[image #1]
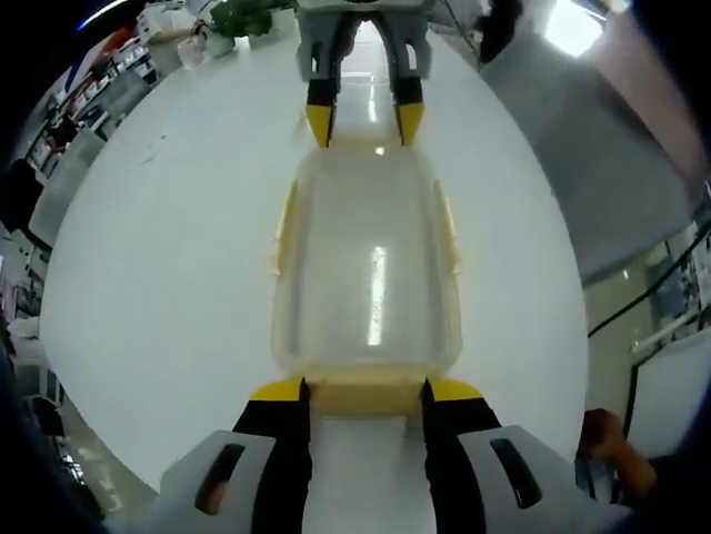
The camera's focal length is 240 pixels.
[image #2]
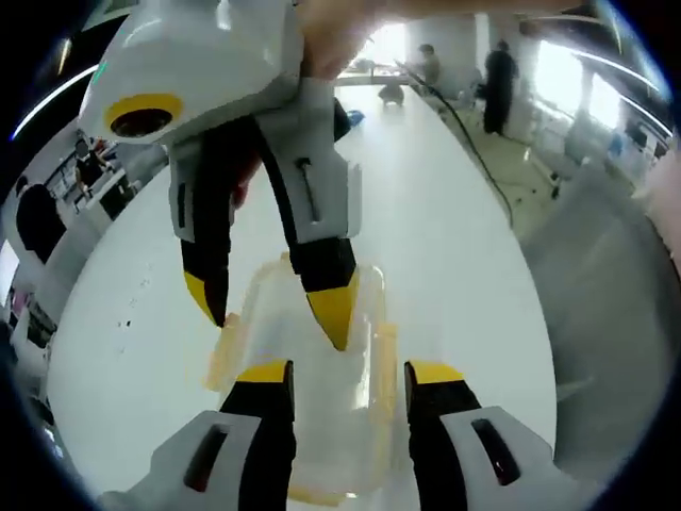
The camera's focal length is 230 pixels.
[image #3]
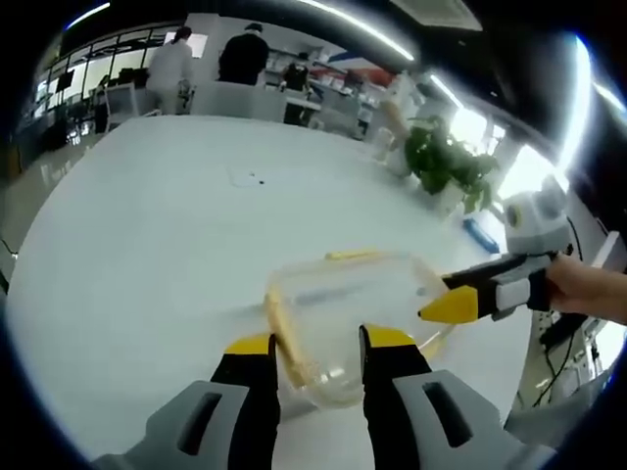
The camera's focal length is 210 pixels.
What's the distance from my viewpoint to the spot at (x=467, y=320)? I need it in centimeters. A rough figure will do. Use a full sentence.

The z-distance from the camera to the spot at (x=467, y=320) is 12 cm.

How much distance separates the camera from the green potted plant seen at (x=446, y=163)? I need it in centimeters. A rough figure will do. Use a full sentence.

The depth of the green potted plant seen at (x=446, y=163) is 52 cm.

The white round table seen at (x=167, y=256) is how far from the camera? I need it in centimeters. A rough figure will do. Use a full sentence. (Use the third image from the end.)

Looking through the camera, the white round table seen at (x=167, y=256) is about 17 cm away.

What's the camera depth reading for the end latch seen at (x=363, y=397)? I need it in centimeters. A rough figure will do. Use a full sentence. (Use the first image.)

The picture puts the end latch seen at (x=363, y=397) at a depth of 11 cm.

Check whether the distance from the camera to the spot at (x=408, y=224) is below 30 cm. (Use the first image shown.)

Yes.

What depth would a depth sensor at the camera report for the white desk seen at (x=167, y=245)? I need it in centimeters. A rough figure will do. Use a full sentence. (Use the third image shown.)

Relative to the camera, the white desk seen at (x=167, y=245) sits at a depth of 20 cm.

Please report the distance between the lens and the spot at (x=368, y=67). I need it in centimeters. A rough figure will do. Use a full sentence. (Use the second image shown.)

In camera coordinates, the spot at (x=368, y=67) has a depth of 262 cm.

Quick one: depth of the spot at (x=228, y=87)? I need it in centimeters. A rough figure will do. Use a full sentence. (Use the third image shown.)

From the lens, the spot at (x=228, y=87) is about 67 cm away.

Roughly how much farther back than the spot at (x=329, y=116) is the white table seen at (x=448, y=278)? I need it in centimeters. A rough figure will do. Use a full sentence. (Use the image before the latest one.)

Taking the spot at (x=329, y=116) as the reference, the white table seen at (x=448, y=278) is farther away by 16 cm.

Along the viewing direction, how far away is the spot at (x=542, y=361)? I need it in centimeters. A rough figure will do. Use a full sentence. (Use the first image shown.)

The depth of the spot at (x=542, y=361) is 14 cm.

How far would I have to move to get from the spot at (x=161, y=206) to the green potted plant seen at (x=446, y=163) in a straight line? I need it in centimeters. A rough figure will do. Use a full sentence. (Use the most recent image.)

The segment joining the spot at (x=161, y=206) and the green potted plant seen at (x=446, y=163) has a length of 70 cm.

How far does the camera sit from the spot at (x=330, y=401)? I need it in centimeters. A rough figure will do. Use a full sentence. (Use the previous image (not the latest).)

The distance between the camera and the spot at (x=330, y=401) comes out to 17 cm.

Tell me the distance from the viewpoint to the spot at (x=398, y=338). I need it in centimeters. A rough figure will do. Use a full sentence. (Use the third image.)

Looking through the camera, the spot at (x=398, y=338) is about 9 cm away.

